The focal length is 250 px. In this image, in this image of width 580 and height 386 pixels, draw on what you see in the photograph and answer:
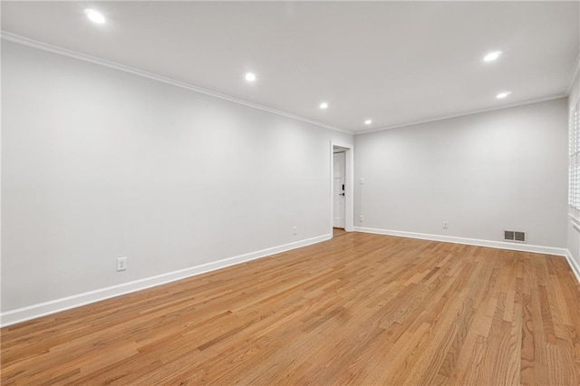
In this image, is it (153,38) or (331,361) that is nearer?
(331,361)

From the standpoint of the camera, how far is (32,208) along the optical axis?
2273 millimetres

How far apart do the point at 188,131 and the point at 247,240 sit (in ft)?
5.97

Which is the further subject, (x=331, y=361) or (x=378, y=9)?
(x=378, y=9)

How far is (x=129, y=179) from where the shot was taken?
280 centimetres

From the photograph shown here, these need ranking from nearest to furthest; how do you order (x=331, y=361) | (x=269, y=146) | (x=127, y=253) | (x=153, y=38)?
1. (x=331, y=361)
2. (x=153, y=38)
3. (x=127, y=253)
4. (x=269, y=146)

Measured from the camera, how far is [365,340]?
1.87 meters

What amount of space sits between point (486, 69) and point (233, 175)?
3478 mm

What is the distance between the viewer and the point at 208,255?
11.4ft

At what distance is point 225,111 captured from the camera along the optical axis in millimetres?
3707

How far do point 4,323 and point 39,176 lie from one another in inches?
50.0

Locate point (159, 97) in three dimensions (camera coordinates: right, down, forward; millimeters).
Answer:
(-1584, -1157, 3053)

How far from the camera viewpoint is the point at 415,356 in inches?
66.2

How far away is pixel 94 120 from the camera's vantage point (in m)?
2.60

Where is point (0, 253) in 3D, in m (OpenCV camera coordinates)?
(-2.46, 0.51, 2.15)

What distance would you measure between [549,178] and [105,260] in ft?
20.8

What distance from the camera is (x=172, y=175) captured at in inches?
124

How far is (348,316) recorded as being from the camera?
2.21 metres

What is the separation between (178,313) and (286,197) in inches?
106

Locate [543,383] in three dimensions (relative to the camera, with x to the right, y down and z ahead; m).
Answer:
(1.44, 1.09, 1.44)

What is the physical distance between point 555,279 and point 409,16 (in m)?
3.44

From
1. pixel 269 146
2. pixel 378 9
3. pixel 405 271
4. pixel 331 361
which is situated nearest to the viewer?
pixel 331 361
